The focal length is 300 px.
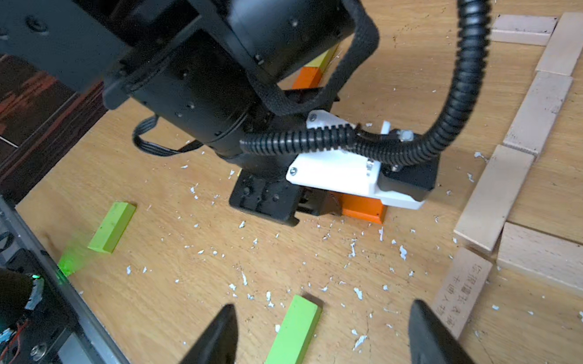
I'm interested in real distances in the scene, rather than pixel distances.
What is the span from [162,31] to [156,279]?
29.9 centimetres

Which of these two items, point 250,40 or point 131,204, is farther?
point 131,204

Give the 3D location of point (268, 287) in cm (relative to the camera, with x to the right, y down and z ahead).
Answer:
(-2.0, 9.1, 29.8)

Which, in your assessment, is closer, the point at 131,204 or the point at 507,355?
the point at 507,355

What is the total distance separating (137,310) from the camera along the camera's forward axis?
1.149 feet

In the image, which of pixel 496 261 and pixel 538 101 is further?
pixel 538 101

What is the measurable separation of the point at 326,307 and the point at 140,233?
0.875 feet

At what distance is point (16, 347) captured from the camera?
37.7 cm

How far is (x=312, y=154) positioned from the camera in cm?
19.6

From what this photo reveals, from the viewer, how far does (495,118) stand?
0.278m

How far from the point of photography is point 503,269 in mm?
222

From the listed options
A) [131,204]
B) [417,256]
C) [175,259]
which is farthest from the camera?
[131,204]

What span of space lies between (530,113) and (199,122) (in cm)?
28.6

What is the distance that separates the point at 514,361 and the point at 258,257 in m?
0.220

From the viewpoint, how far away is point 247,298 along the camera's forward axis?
0.991 feet

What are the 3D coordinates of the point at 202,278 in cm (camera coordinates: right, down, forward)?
(-9.1, 9.3, 33.4)

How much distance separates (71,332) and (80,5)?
0.378 meters

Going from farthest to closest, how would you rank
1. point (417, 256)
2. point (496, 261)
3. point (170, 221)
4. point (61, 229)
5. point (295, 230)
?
point (61, 229)
point (170, 221)
point (295, 230)
point (417, 256)
point (496, 261)

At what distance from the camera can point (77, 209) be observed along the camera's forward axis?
0.491 meters

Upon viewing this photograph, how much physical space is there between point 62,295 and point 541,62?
59.9cm

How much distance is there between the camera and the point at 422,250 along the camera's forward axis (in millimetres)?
253

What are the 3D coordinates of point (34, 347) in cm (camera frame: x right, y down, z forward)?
(-26.9, 16.0, 35.9)

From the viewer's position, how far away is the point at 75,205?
0.498 m
